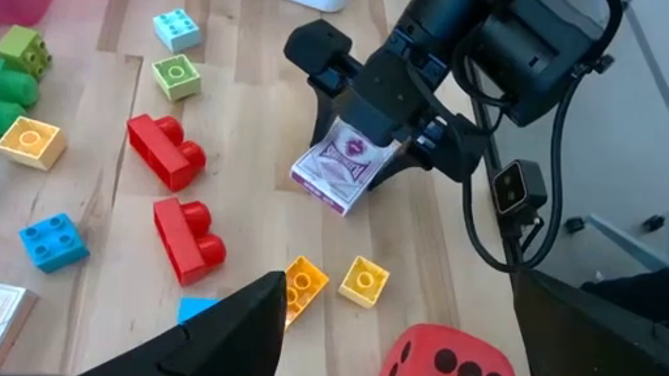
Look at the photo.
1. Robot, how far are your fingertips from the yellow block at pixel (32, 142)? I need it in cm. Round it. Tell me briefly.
37 cm in a straight line.
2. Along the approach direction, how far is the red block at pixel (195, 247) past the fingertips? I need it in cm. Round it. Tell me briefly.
20 cm more.
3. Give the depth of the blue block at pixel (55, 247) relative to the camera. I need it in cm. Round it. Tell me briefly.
It's roughly 31 cm from the lens.
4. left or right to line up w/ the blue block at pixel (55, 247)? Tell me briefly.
That's left.
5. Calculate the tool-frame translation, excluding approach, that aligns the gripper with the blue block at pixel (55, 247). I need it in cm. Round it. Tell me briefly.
It's 24 cm to the left and 7 cm down.
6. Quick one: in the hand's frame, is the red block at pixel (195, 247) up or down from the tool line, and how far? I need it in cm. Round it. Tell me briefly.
The gripper should go 8 cm down.
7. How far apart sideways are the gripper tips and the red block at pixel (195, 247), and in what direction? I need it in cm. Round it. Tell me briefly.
Close to 14 cm to the left.
